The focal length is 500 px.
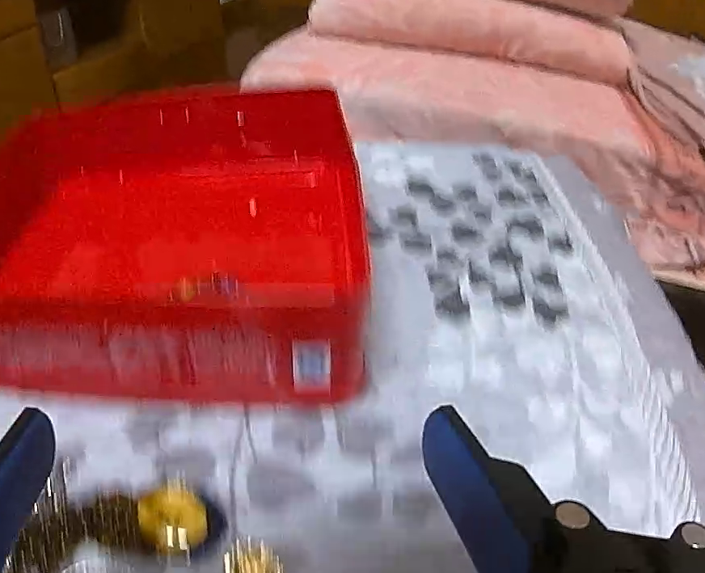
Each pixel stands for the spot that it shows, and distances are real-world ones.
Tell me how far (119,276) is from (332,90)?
19.1 cm

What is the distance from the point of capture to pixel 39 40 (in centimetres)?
137.7

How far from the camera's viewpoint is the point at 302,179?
365mm

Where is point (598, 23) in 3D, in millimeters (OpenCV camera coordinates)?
(489, -473, 753)

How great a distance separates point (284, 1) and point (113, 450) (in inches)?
158.43

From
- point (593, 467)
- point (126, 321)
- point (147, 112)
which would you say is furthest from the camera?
point (147, 112)

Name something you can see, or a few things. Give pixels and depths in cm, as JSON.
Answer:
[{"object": "tablecloth", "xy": [522, 400], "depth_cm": 22.1}]

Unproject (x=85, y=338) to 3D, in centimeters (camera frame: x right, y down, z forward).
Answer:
(-10.4, 2.1, 17.5)

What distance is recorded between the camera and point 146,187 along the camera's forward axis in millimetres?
357

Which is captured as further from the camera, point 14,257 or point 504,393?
point 14,257

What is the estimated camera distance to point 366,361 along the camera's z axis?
9.27 inches

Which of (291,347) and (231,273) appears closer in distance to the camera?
(291,347)

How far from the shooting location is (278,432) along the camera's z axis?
0.669 feet

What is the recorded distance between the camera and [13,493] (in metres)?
0.074

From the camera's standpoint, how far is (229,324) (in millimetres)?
175

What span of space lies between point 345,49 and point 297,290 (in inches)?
27.67

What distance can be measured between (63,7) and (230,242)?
6.215 feet

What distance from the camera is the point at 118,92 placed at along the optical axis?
1.856 meters
